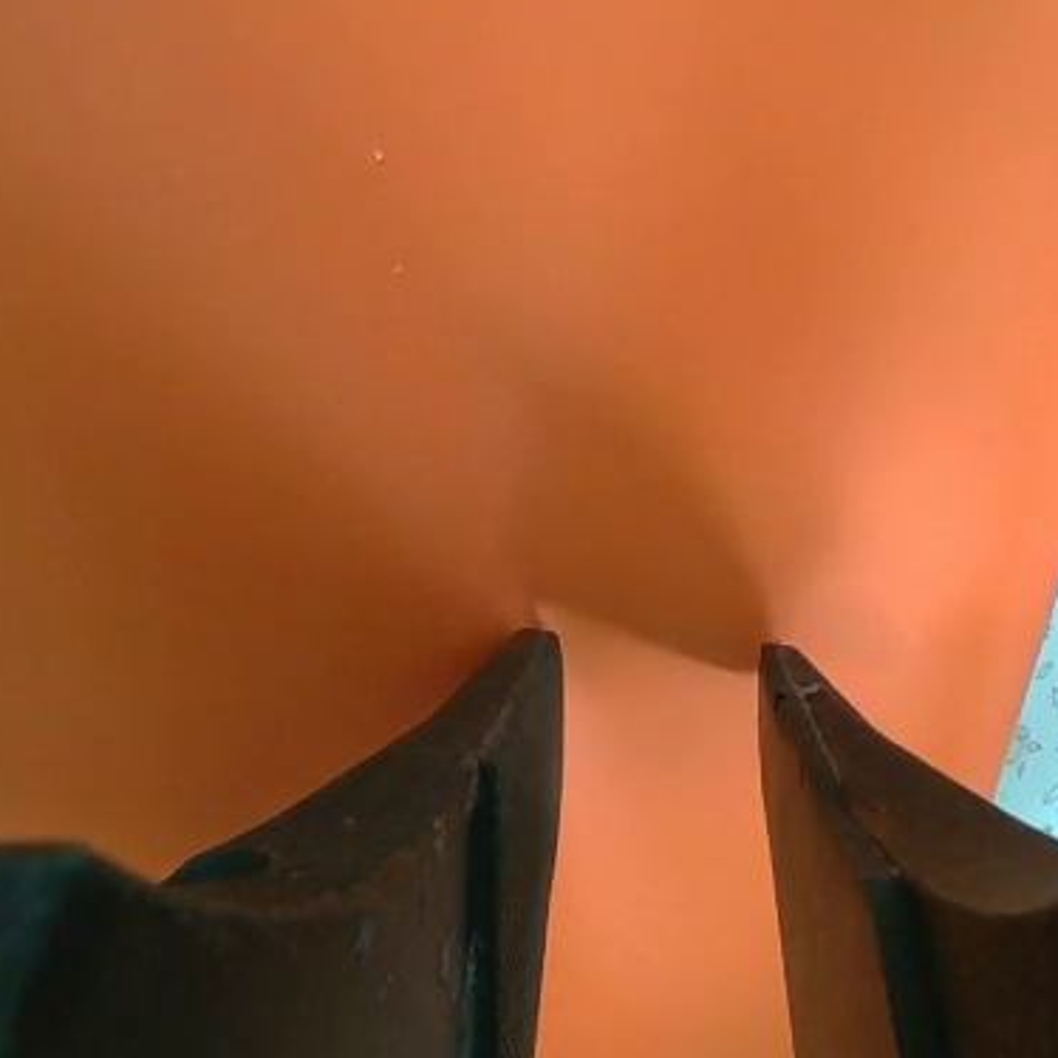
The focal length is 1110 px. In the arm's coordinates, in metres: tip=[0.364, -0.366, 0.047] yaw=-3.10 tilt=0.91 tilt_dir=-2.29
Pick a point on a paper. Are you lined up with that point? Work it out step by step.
Paper: at (465, 210)
Spot straight below the gripper: (593, 631)
Offset right in the image ~ -0.019 m
Offset up in the image ~ 0.058 m
Image right, in the arm's axes = (cos(yaw), sin(yaw)) = (cos(-3.10), sin(-3.10)) = (-0.999, -0.042)
Image up, in the arm's axes = (-sin(yaw), cos(yaw)) = (0.042, -0.999)
Move = offset right * image right + offset up * image up = -0.019 * (-0.999, -0.042) + 0.058 * (0.042, -0.999) = (0.021, -0.057) m
Target = tip + move = (0.364, -0.366) + (0.021, -0.057) = (0.385, -0.423) m
Length of the move = sqrt(0.021**2 + (-0.057)**2) = 0.061 m
Lined up (within 0.02 m)? 0.061 >= 0.02, so no
